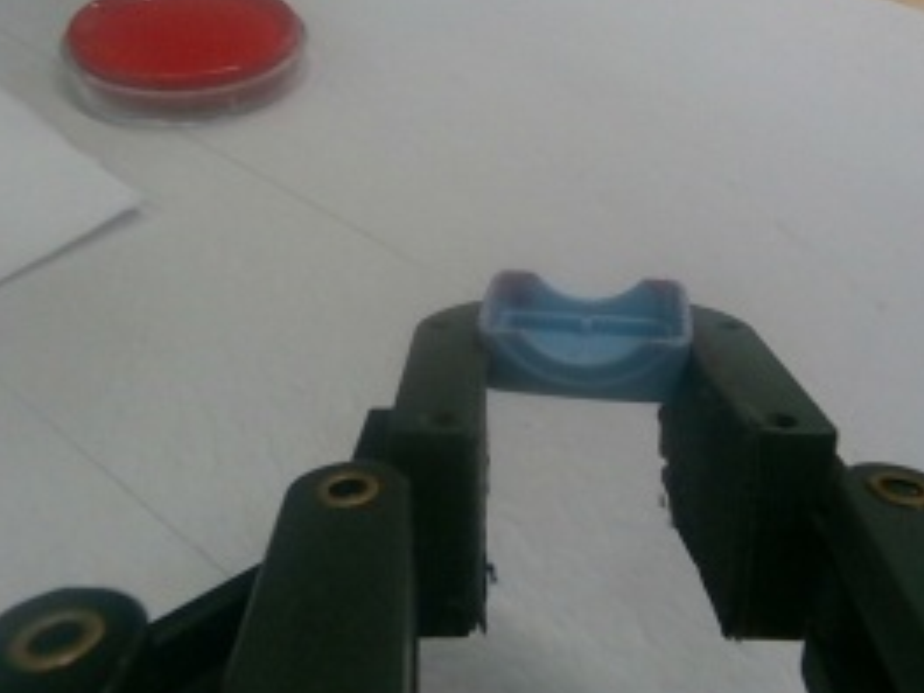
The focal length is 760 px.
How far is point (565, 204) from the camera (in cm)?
23.3
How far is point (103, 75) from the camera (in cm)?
23.9
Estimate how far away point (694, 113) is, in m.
0.28
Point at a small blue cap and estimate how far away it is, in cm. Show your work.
Location: (586, 330)
Endpoints: (480, 332), (690, 343)
Size in pixels = √((690 - 480)² + (343 - 332)²) = 210 px
Physical size ≈ 2.2 cm
Depth = focal length × physical size / size in pixels = 760 × 2.2 / 210 = 8.0 cm
